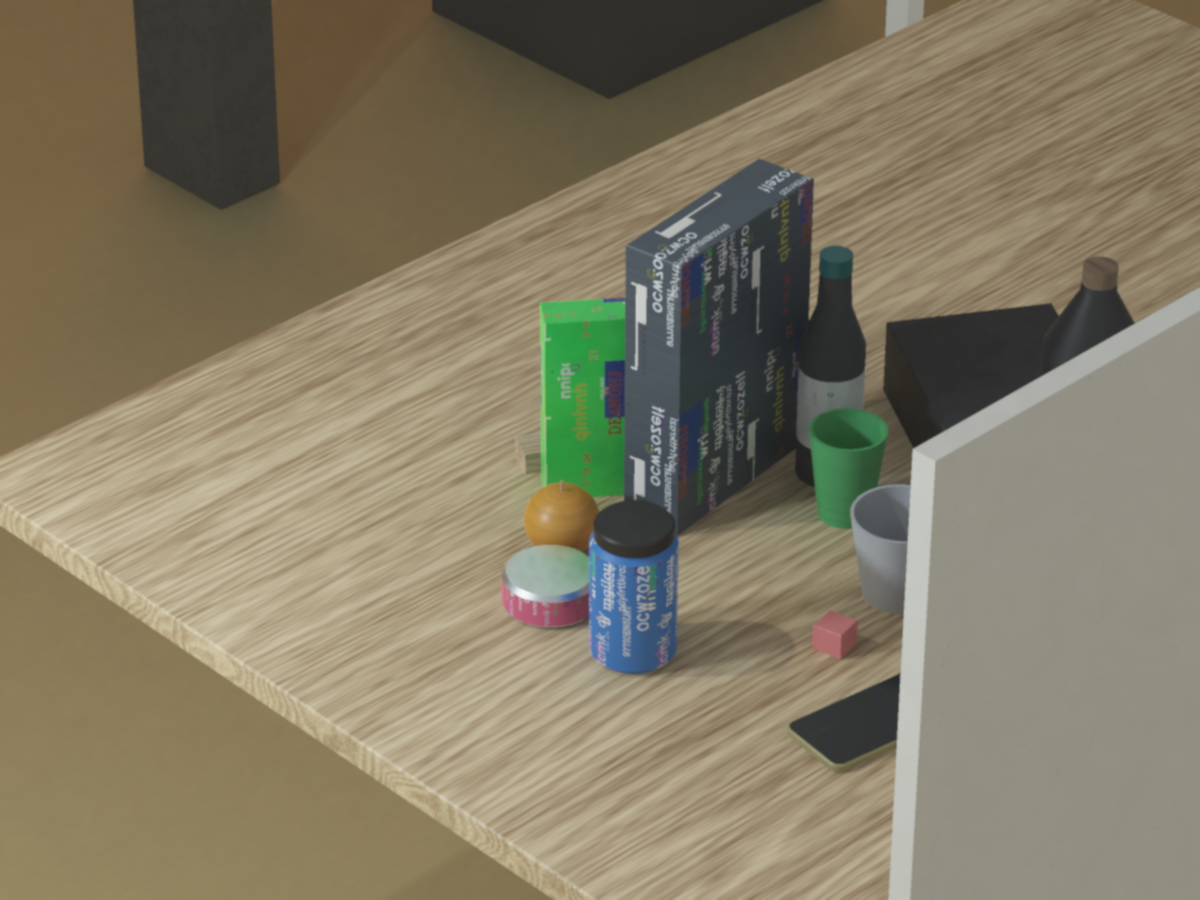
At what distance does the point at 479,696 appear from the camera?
3416mm

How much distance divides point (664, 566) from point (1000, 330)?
53.7cm

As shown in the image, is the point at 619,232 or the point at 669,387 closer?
the point at 669,387

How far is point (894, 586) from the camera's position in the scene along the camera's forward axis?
349.4 cm

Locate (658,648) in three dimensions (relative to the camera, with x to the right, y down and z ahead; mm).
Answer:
(50, 169, 3429)

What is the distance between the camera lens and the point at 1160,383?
282.9 centimetres

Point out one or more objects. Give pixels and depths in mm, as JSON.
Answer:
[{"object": "box", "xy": [583, 394], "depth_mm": 3604}]

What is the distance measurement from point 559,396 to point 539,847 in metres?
0.51

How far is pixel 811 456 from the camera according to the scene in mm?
3665

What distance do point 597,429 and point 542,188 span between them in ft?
6.40

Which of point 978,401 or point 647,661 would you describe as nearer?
point 647,661

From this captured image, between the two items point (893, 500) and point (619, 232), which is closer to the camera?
point (893, 500)

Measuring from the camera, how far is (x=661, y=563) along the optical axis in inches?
133.13

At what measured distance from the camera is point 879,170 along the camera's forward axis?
13.681 feet

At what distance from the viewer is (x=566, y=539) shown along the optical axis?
3.55m

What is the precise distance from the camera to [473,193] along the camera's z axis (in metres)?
5.53

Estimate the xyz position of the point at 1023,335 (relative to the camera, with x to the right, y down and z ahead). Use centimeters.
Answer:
(39.4, -10.7, 375.6)

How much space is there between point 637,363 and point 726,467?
15.5 centimetres
